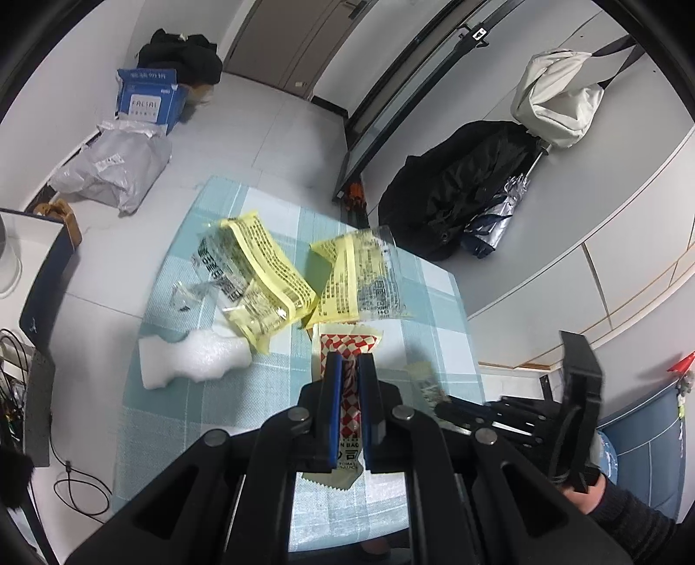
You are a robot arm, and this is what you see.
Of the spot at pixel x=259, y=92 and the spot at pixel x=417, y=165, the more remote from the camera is the spot at pixel x=259, y=92.
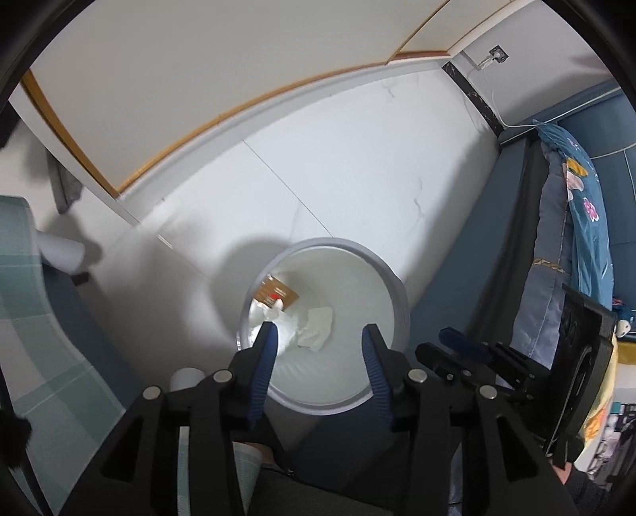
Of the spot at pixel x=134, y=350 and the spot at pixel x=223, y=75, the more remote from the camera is the spot at pixel x=134, y=350.
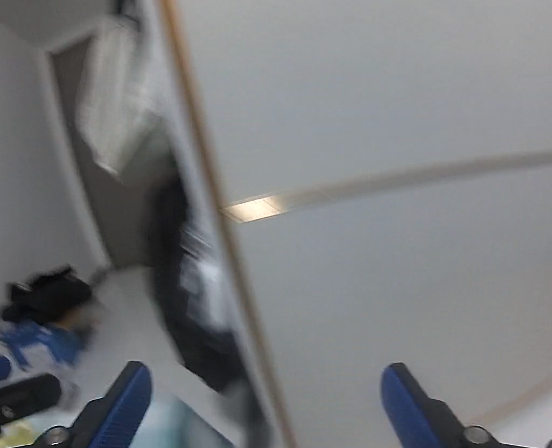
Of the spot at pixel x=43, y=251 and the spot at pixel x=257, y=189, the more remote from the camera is the spot at pixel x=43, y=251.
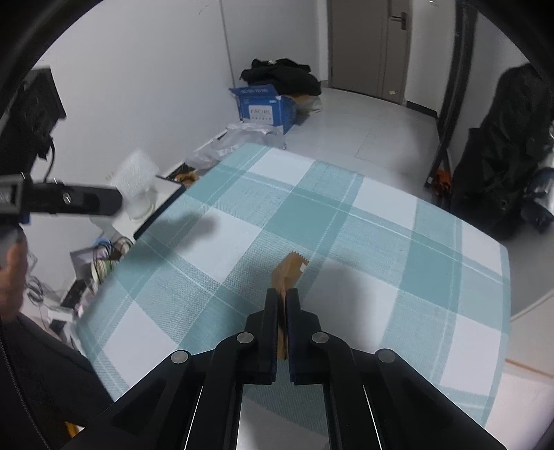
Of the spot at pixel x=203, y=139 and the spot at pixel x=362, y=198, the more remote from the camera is the spot at pixel x=203, y=139.
